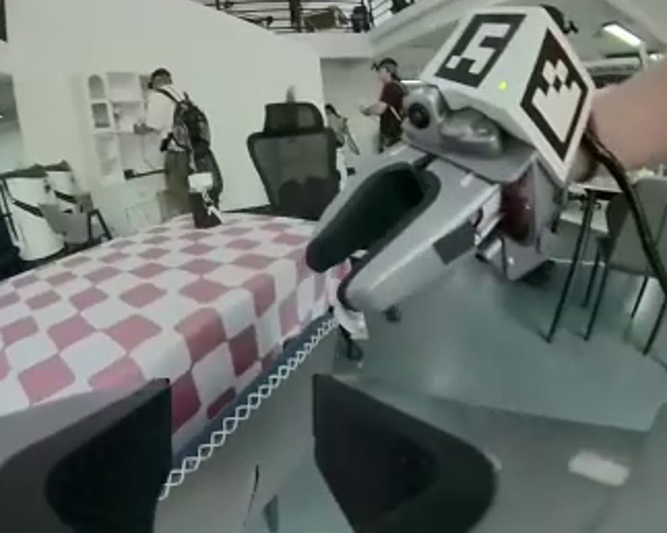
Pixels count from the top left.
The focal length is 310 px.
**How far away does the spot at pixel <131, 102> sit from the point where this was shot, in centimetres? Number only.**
253

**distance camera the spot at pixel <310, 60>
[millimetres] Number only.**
3545

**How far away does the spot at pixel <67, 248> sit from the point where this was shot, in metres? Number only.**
2.03

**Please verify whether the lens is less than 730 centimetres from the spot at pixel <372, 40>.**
Yep.

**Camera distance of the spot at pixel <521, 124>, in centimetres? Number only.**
14

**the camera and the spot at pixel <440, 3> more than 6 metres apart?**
Nope.

